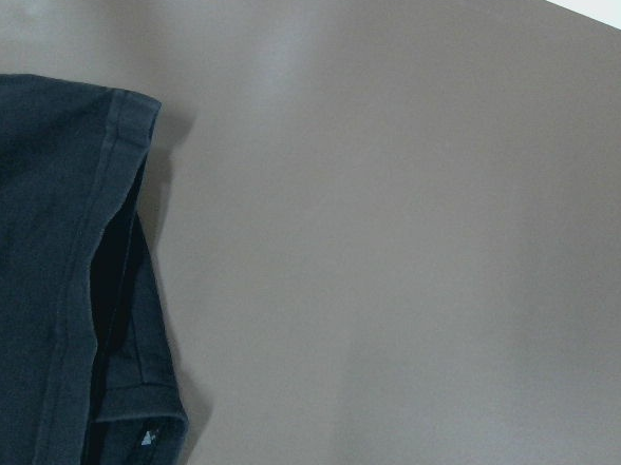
Which one is more distant from the lens: point (126,254) or point (606,210)?
=> point (606,210)
Please determine how far apart point (126,254) and point (41,53) are. (in millimeters) Just the number.
=> 150
Say how far point (138,267) is from point (156,287). (in millimeters) Just the number.
=> 16
What's the distance to point (138,267) from the camera position? (in millimeters) Just the number.
=> 268
Checking: how far is point (577,77) from my camera right now? (in millimeters) Just the number.
=> 379
Give me the depth of point (156,287). (in millimeters) Just the number.
=> 276
How far off is point (148,61) from whoever took this picture? (in millimeters) Just the number.
=> 319
